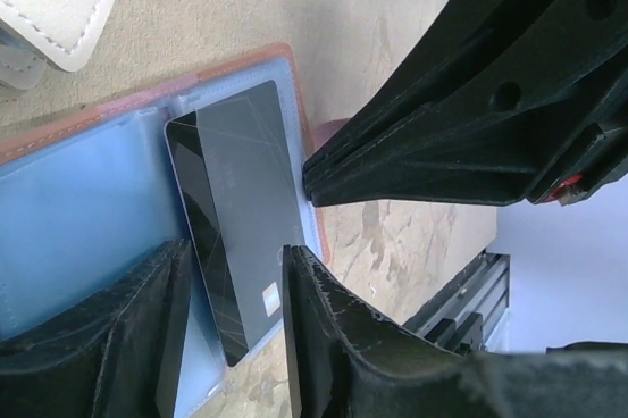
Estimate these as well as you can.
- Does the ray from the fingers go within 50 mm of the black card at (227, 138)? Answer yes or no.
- Yes.
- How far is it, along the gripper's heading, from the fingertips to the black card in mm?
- Roughly 30 mm ahead of the tips.
